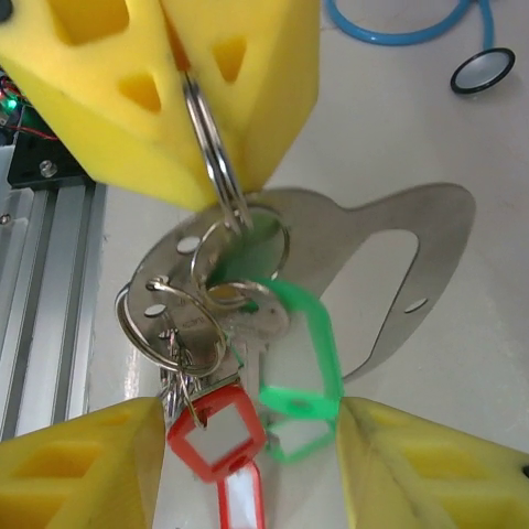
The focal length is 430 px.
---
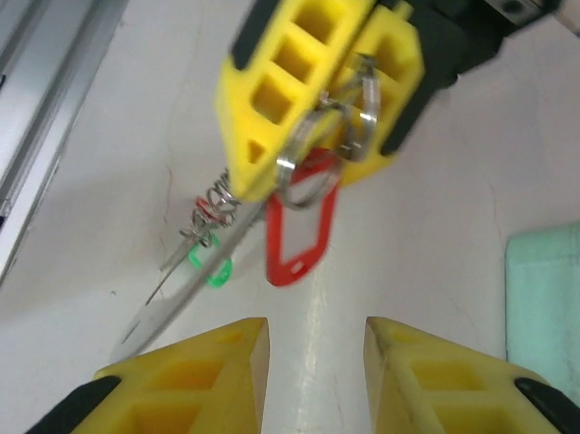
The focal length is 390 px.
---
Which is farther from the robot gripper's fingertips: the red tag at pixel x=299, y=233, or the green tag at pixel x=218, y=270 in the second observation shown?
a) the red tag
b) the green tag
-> a
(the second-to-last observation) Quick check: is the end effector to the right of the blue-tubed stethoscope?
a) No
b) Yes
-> a
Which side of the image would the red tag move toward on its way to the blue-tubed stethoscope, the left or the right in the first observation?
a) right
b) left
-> a
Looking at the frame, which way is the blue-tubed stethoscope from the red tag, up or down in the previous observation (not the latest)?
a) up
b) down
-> a
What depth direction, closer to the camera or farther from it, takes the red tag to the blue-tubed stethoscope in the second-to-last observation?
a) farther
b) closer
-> a
